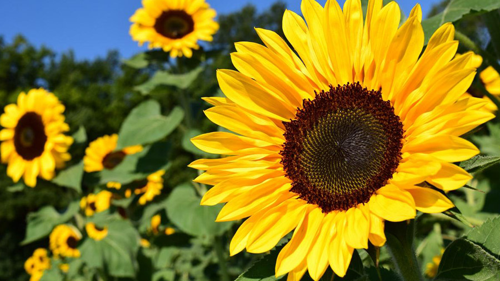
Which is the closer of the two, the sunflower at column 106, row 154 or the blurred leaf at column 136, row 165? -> blurred leaf
